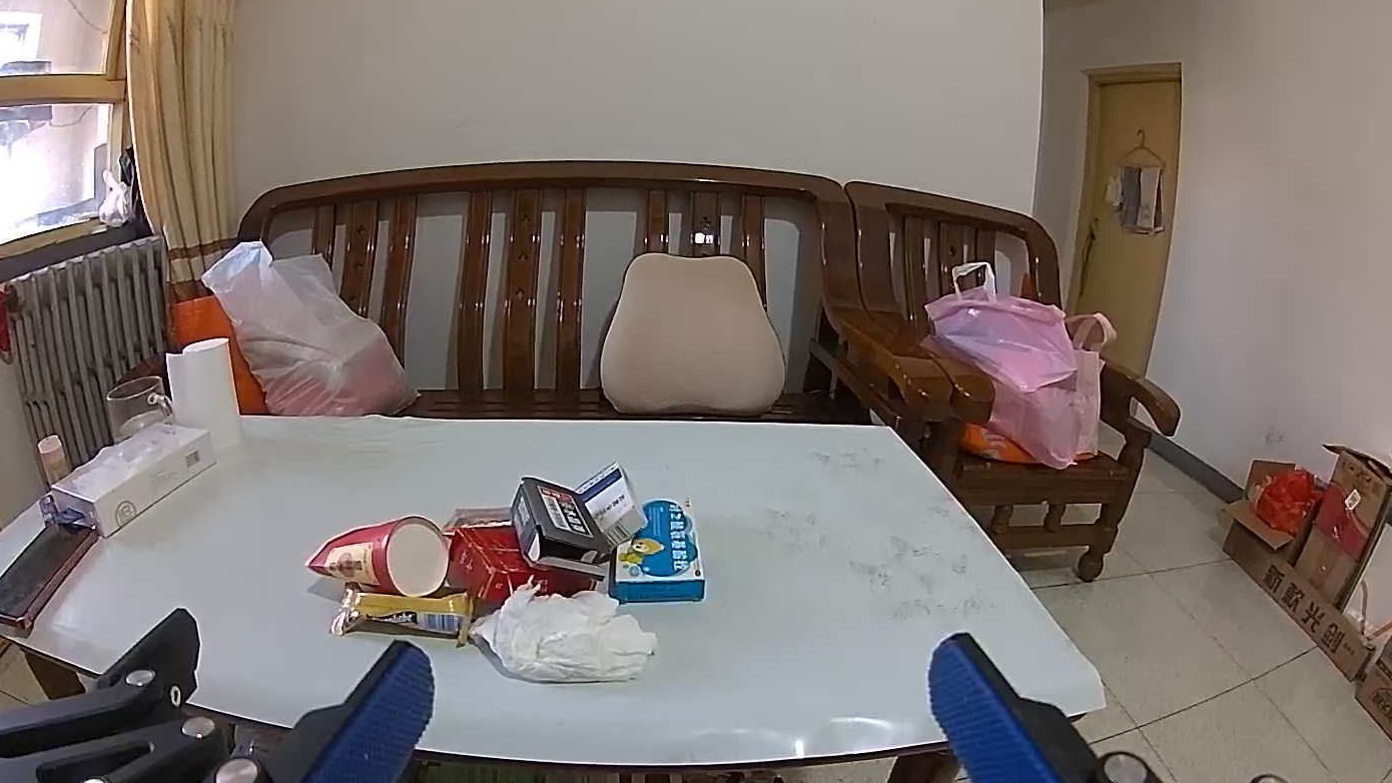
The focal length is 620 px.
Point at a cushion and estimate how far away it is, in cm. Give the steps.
Location: (693, 342)
Opposite edges: (608, 333), (775, 335)
Size in pixels = sqrt((775 - 608)**2 + (335 - 333)**2) = 167 px
Physical size ~ 38.3 cm
Distance = focal length * physical size / size in pixels = 620 * 38.3 / 167 = 142.2 cm
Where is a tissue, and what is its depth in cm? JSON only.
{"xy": [543, 636], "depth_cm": 34.8}
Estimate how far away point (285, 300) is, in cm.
103.0
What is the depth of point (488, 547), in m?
0.383
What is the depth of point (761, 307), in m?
1.424
